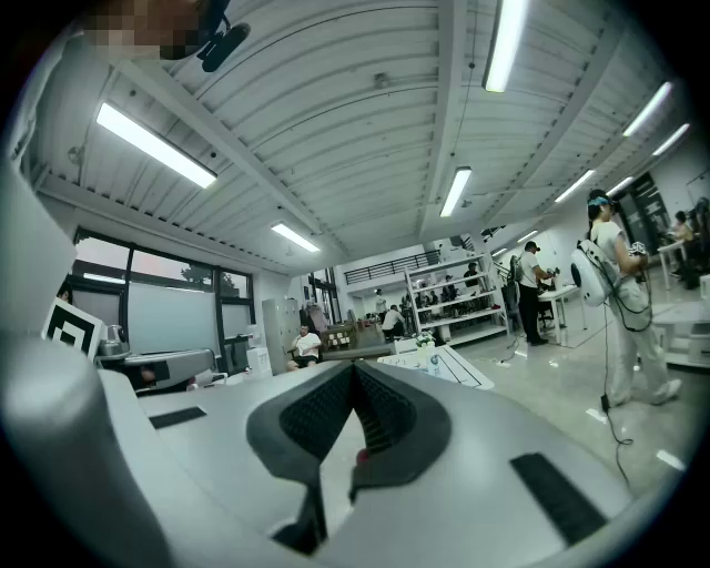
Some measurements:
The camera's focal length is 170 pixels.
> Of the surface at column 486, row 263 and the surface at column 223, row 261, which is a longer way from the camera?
The surface at column 486, row 263 is further.
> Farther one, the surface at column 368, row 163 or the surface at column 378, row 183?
the surface at column 378, row 183
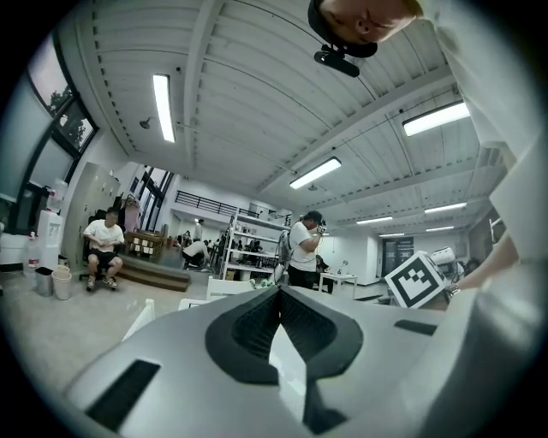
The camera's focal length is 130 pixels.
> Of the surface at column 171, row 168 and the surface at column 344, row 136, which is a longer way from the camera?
The surface at column 171, row 168 is further.
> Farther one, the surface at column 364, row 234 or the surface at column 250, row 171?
the surface at column 364, row 234
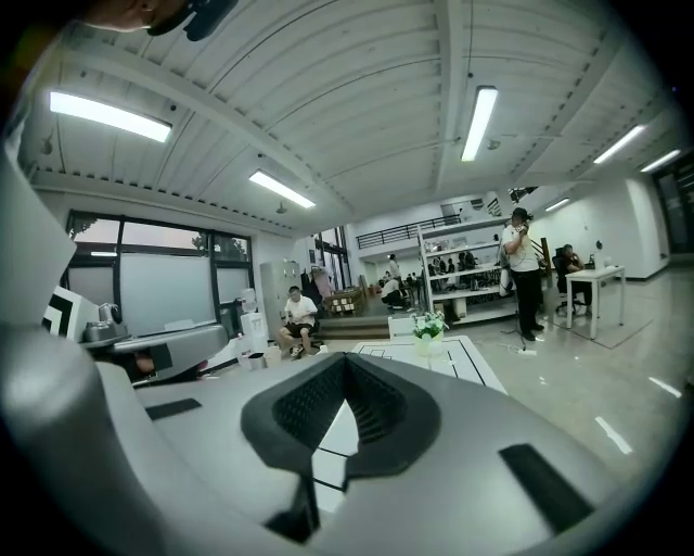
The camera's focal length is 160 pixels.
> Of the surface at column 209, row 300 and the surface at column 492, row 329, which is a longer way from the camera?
The surface at column 209, row 300 is further.
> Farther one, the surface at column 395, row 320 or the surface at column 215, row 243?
the surface at column 215, row 243
